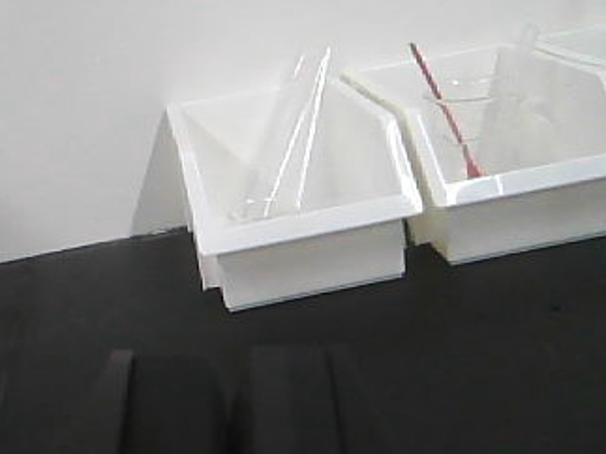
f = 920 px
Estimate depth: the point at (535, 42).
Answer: Around 84.7 cm
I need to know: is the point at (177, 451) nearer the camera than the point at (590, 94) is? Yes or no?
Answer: Yes
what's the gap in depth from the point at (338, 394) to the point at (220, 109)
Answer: Around 71.2 cm
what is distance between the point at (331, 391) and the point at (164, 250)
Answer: Around 69.6 cm
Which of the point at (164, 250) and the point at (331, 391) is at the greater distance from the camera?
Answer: The point at (164, 250)
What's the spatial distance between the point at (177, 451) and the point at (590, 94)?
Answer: Around 65.7 cm
